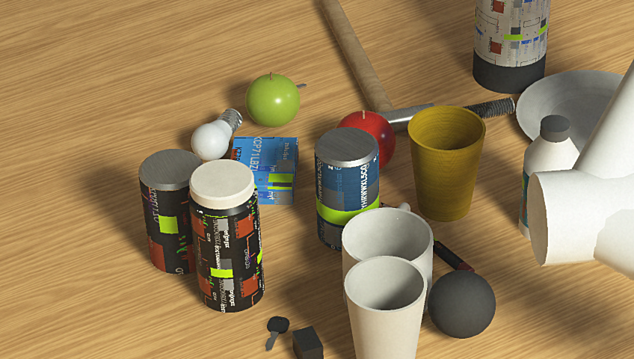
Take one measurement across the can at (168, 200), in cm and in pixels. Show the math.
Physical span ≈ 13.1 cm
Edges: (164, 271), (171, 149)
Apparent span = √((171 − 164)² + (271 − 149)²) = 122 px
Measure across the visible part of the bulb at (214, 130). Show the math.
Physical span ≈ 3.3 cm
Edges: (207, 123), (228, 144)
Apparent span = √((228 − 207)² + (144 − 123)²) = 30 px
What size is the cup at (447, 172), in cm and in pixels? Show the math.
Physical span ≈ 12.5 cm
Edges: (447, 105), (447, 221)
Apparent span = 221 − 105 = 116 px
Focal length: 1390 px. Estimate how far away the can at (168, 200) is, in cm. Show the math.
Distance from the camera = focal length × physical span ÷ apparent span = 1390 × 13.1 ÷ 122 = 149.3 cm
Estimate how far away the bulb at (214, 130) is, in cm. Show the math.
Distance from the camera = focal length × physical span ÷ apparent span = 1390 × 3.3 ÷ 30 = 152.9 cm
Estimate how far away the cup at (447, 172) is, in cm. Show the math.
Distance from the camera = focal length × physical span ÷ apparent span = 1390 × 12.5 ÷ 116 = 149.8 cm
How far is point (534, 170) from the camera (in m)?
1.421
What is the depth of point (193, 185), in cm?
132.5
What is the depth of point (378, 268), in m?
1.305
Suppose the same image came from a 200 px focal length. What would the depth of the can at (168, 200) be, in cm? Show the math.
Distance from the camera = focal length × physical span ÷ apparent span = 200 × 13.1 ÷ 122 = 21.5 cm
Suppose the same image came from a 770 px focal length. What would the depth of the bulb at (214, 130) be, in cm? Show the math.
Distance from the camera = focal length × physical span ÷ apparent span = 770 × 3.3 ÷ 30 = 84.7 cm
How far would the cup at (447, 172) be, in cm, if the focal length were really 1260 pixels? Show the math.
Distance from the camera = focal length × physical span ÷ apparent span = 1260 × 12.5 ÷ 116 = 135.8 cm
